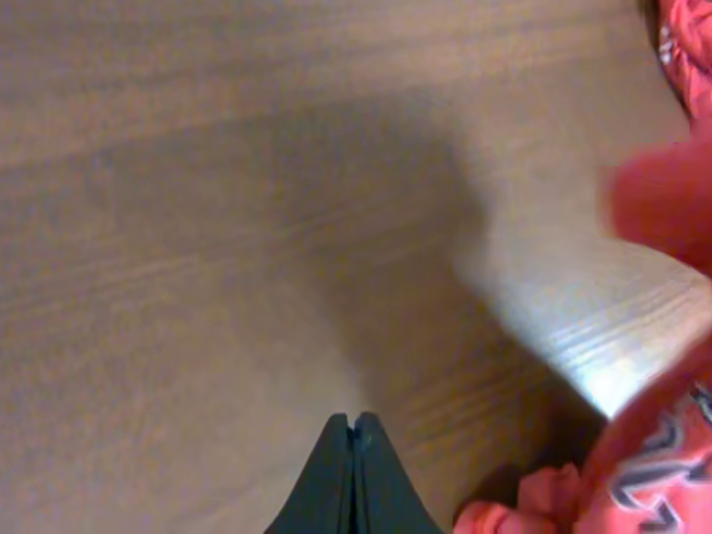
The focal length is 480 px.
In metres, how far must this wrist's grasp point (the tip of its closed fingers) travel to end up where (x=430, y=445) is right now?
0.283

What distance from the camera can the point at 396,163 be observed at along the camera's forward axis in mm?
382

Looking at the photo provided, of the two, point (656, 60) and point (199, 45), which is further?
point (656, 60)

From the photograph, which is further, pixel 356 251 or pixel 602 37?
pixel 602 37

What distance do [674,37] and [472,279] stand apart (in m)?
0.383

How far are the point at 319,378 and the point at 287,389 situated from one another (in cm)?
2.4

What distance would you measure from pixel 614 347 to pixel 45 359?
0.447m

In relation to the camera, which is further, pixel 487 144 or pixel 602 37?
pixel 602 37

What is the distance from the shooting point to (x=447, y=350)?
1.222 ft

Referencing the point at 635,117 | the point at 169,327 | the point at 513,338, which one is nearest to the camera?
the point at 169,327

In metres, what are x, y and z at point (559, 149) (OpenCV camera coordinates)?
(0.192, -0.111, 0.452)

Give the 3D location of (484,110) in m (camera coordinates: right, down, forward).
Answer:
(0.113, -0.138, 0.425)

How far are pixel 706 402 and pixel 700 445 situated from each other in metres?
0.021

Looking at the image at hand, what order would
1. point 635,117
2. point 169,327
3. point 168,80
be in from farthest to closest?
point 635,117 > point 168,80 > point 169,327

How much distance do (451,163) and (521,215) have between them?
79mm

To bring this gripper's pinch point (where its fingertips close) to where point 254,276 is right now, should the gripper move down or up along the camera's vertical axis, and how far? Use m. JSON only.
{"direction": "up", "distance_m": 0.027}

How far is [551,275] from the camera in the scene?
0.424 metres

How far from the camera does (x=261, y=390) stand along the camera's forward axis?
0.316 metres

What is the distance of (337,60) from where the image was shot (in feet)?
1.237

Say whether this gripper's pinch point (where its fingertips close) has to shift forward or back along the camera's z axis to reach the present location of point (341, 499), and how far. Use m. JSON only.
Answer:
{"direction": "back", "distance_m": 0.031}

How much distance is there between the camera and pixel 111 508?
27.5 centimetres

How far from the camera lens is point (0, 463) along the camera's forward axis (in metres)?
0.259

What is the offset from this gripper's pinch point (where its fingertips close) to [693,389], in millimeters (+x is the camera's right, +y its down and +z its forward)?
(168, 27, 141)

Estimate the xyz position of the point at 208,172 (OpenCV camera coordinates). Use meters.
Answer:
(-0.100, -0.064, 0.326)

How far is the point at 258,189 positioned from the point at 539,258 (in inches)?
9.77

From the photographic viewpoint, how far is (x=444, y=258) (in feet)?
1.261

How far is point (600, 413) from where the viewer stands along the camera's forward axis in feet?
1.377
